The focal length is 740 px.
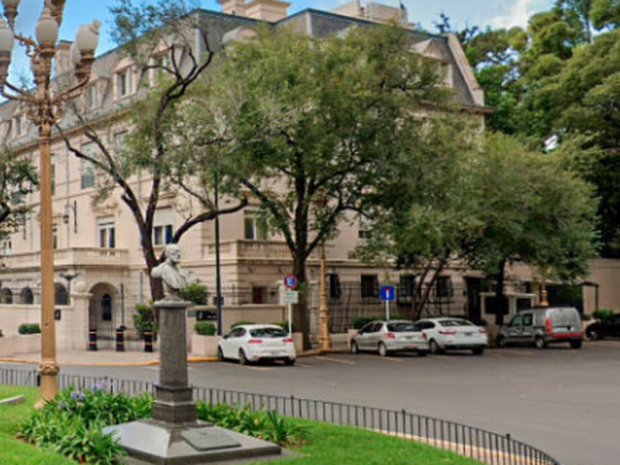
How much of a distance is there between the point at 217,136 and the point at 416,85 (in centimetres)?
863

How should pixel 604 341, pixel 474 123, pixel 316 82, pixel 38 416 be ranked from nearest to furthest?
1. pixel 38 416
2. pixel 316 82
3. pixel 474 123
4. pixel 604 341

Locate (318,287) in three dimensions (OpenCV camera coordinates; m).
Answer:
(0.31, 2.86, 39.02)

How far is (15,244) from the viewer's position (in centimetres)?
4812

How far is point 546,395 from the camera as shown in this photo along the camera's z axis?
18762 mm

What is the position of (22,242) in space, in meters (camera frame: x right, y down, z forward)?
(-19.24, 0.57, 47.47)

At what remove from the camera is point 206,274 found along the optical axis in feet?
118

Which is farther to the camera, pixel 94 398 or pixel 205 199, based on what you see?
pixel 205 199

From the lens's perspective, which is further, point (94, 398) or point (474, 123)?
point (474, 123)

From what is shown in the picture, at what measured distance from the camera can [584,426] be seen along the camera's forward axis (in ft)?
47.7

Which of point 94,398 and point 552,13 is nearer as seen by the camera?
point 94,398

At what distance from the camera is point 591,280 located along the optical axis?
53094 mm

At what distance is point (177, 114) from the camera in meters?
25.7

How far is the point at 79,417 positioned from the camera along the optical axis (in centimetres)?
1031

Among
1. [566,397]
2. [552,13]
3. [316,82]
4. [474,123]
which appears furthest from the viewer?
[552,13]

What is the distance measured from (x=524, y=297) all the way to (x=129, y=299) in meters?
25.7

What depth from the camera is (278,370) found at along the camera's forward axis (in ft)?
81.3

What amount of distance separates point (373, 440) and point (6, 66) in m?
8.45

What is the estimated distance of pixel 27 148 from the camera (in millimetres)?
42902

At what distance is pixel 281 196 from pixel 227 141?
11.1 m

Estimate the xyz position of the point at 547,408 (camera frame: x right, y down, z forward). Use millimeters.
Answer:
(4938, 3764, 16612)

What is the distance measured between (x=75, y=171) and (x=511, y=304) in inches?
1121

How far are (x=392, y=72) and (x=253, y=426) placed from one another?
20474mm
